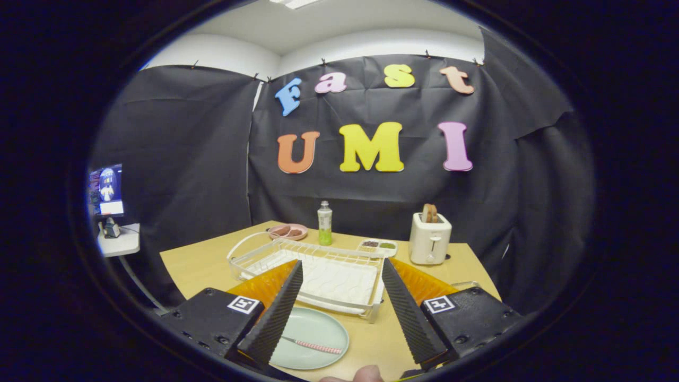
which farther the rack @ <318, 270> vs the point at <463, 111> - The point at <463, 111>
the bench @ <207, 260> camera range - 41 centimetres
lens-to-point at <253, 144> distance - 106 centimetres
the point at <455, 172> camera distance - 73 centimetres
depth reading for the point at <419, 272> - 11 centimetres
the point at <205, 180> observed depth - 78 centimetres
